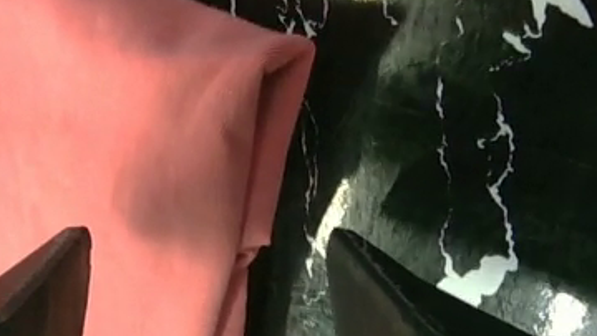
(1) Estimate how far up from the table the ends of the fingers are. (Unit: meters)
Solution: 0.03 m
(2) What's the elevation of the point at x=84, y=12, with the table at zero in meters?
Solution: 0.03 m
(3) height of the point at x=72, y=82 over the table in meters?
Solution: 0.03 m
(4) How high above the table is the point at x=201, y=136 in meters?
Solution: 0.04 m
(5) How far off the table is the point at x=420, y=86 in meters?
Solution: 0.00 m
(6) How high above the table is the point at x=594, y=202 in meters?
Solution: 0.00 m
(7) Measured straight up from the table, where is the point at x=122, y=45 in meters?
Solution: 0.03 m
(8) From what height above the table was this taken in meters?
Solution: 0.14 m
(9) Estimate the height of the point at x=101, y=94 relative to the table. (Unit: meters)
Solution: 0.03 m
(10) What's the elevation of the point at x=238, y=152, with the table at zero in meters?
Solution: 0.03 m
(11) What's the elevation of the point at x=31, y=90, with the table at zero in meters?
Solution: 0.03 m
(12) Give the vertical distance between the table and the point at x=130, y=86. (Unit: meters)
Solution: 0.03 m
